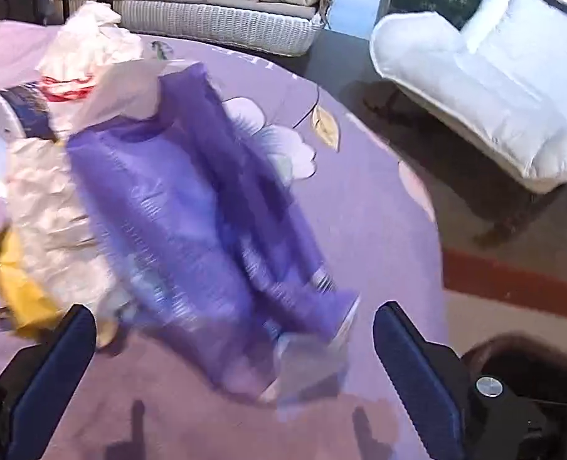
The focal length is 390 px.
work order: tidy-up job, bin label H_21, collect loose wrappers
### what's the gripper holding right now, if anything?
nothing, it looks empty

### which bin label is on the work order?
the bin label is H_21.

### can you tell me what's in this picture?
a crinkly purple wrapper and some crumpled trash lie on a light purple surface with a flower pattern, with two dark gripper fingers at the bottom and white cushions in the background.

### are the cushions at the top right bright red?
no, they're white

### From where the camera stands, is point column 439, row 3 or point column 234, row 373 closer?
Looks like point column 234, row 373.

